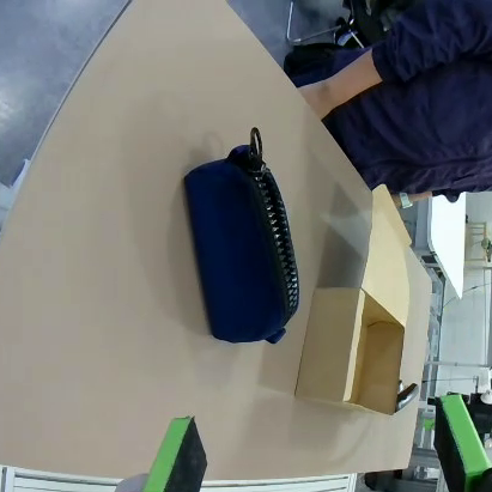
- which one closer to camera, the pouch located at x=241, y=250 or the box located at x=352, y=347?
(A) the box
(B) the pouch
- (B)
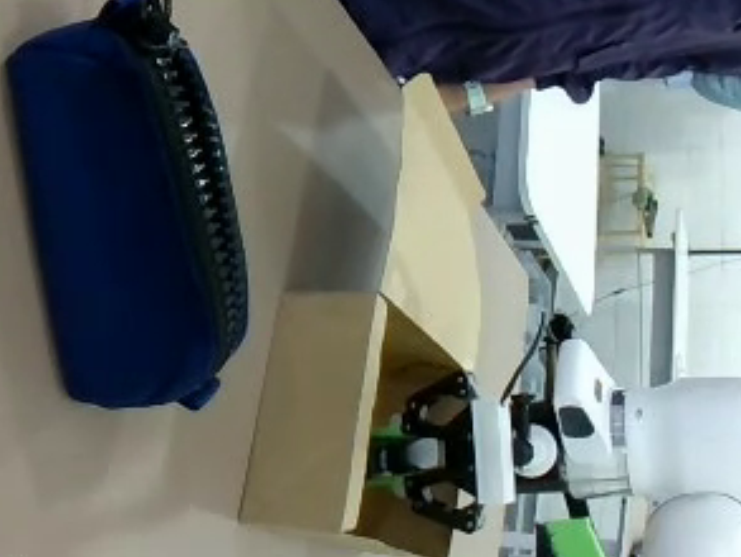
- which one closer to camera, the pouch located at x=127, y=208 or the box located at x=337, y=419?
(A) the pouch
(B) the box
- (A)
